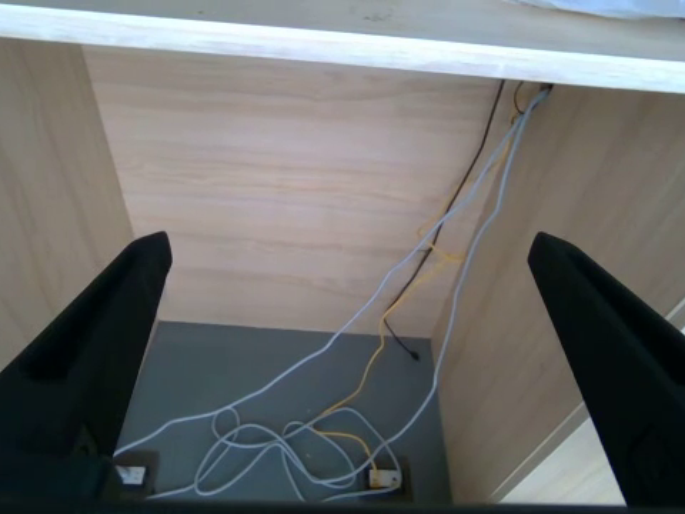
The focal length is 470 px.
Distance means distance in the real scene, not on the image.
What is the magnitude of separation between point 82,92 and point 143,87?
9.9cm

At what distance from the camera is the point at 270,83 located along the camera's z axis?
0.833 m

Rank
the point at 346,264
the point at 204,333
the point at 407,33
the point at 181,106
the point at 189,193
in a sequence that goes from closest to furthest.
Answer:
the point at 407,33
the point at 181,106
the point at 189,193
the point at 346,264
the point at 204,333

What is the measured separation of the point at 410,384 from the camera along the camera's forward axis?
1225 mm

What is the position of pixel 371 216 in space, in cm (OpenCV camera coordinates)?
(6.2, -8.4, 103.0)

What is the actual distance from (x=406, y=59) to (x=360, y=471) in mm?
1002

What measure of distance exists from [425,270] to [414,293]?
82 millimetres

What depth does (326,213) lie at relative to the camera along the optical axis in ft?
3.375

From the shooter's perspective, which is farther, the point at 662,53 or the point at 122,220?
the point at 122,220

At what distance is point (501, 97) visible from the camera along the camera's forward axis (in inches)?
33.05

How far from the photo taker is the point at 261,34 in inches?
10.40

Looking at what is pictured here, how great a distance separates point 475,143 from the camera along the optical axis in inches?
35.68

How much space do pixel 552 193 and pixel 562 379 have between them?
276 mm

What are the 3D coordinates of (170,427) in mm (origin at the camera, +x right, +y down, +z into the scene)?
(-401, 399, 1103)

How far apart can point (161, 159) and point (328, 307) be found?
0.549m

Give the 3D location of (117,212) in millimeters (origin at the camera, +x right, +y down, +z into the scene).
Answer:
(-459, -91, 968)

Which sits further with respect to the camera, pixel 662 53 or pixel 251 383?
pixel 251 383

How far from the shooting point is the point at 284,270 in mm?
1150

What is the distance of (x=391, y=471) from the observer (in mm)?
1081

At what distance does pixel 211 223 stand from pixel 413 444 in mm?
688

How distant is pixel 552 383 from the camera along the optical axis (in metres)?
0.712

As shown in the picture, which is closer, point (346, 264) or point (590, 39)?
point (590, 39)

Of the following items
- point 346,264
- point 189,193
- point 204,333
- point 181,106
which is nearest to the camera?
point 181,106
